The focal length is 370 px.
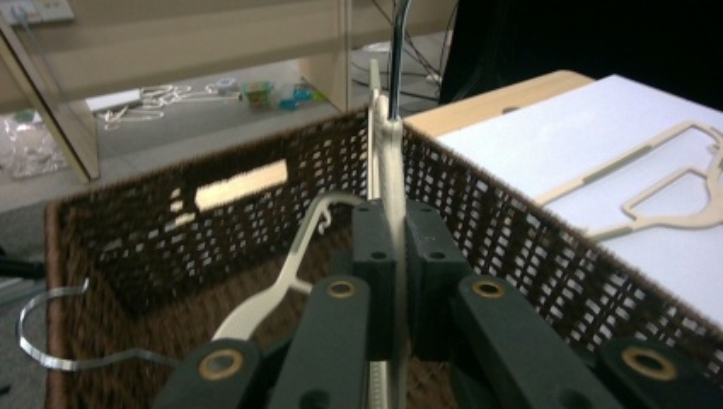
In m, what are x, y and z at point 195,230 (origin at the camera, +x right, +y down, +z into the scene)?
(-0.135, 0.023, 0.303)

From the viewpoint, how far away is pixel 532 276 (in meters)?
0.252

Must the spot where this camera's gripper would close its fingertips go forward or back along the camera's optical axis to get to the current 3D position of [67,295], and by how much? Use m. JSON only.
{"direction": "forward", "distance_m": 0.076}

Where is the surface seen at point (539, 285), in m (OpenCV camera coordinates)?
(0.123, 0.056, 0.250)

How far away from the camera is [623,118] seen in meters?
0.562

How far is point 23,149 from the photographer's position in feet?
5.184

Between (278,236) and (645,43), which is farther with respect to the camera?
(645,43)

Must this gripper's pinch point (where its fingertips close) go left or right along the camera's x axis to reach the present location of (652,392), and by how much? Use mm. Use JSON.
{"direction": "right", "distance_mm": 29}

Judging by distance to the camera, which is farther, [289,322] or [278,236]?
[278,236]

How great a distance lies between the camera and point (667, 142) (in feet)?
1.681

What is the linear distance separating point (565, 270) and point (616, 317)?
0.036 meters

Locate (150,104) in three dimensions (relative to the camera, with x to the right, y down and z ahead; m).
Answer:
(-1.096, -0.519, 1.926)

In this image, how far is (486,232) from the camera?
27.5 cm

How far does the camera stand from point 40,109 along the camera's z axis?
1.256 m

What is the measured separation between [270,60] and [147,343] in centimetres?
144.9

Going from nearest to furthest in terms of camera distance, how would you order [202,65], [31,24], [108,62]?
[31,24]
[108,62]
[202,65]

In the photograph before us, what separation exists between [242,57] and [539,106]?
124.3cm

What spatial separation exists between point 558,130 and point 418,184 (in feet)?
1.091

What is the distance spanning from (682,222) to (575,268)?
274mm

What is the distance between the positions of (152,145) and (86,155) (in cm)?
25.4

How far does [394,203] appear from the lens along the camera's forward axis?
0.111 metres

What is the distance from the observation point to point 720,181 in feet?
1.468

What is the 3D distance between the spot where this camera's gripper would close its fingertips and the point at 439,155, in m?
0.187

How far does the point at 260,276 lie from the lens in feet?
1.083

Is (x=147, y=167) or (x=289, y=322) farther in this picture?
(x=147, y=167)

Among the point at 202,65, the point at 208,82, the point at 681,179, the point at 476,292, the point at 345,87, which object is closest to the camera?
the point at 476,292

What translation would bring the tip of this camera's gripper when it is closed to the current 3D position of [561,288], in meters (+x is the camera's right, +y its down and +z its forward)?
(0.118, 0.048, 0.122)
